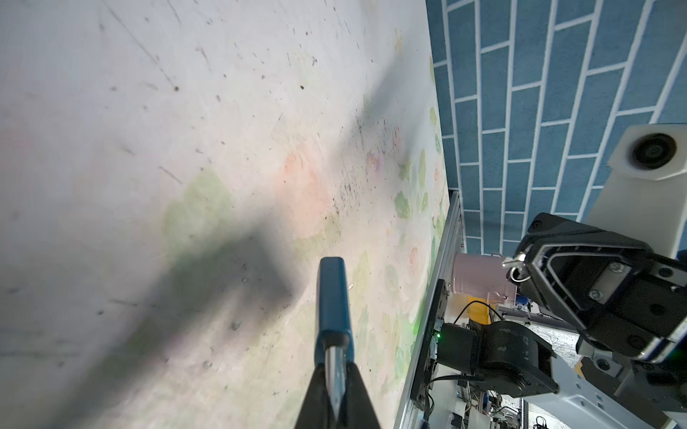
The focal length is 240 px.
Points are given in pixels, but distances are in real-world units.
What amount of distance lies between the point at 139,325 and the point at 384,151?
0.695 ft

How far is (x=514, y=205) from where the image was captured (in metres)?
0.516

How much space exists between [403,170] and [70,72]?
25.4 centimetres

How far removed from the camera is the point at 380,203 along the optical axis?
22.7 centimetres

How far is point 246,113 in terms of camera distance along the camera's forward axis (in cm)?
11.0

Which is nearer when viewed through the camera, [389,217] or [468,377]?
[389,217]

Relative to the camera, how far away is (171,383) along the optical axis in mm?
92

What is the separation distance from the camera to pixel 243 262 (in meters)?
0.114

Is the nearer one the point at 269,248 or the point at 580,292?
the point at 269,248

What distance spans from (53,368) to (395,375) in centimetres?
30.1

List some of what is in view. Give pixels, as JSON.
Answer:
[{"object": "small key ring", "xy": [514, 274]}]

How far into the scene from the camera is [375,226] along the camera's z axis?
0.222 meters

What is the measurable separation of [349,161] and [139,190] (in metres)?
0.131

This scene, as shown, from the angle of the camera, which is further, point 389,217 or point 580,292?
point 389,217

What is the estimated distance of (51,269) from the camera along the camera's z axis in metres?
0.066

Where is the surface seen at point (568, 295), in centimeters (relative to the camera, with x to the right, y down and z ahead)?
(15.6, 3.8, 15.9)

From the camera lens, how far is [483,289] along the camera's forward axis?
0.519 m

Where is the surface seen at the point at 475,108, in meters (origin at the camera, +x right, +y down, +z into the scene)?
(0.246, -0.203, 0.417)
